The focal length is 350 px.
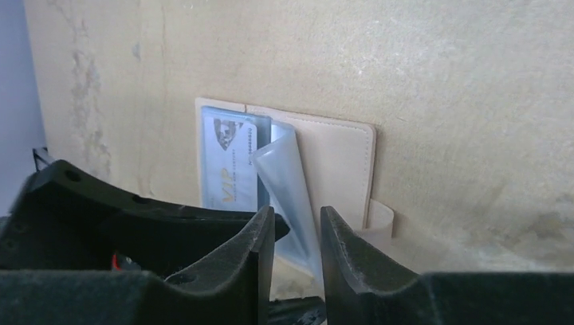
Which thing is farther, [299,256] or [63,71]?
[63,71]

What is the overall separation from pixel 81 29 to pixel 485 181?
0.447 metres

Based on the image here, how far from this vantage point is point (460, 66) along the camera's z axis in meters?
0.149

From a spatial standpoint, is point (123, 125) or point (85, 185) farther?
point (123, 125)

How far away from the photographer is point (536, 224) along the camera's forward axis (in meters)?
0.139

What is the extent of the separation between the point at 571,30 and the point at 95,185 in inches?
8.27

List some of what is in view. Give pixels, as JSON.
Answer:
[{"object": "clear sleeve", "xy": [285, 192]}]

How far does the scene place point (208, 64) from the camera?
267mm

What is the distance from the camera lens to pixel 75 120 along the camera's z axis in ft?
1.581

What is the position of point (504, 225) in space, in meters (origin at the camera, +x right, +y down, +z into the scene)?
(0.096, 0.028, 0.147)

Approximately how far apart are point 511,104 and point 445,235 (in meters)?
0.067

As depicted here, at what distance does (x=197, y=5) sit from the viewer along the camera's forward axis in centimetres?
26.3

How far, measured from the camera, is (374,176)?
7.36 inches

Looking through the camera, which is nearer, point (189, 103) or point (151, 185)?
point (189, 103)

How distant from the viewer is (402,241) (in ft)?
0.598

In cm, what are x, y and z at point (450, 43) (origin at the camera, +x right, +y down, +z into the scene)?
(7.2, -5.2, 15.1)

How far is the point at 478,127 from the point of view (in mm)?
148

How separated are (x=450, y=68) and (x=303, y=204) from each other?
0.107 metres
